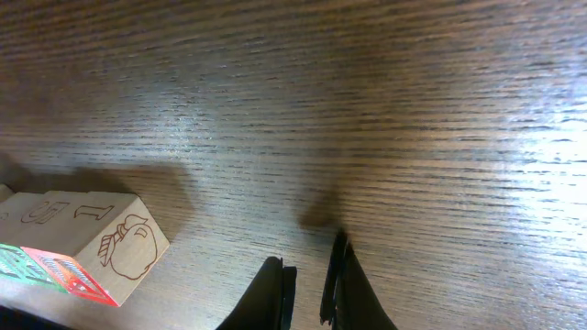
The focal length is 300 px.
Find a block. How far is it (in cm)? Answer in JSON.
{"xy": [93, 237], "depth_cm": 10.0}
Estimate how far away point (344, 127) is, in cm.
7.0
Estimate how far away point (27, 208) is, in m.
0.129
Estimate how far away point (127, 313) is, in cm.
21.6
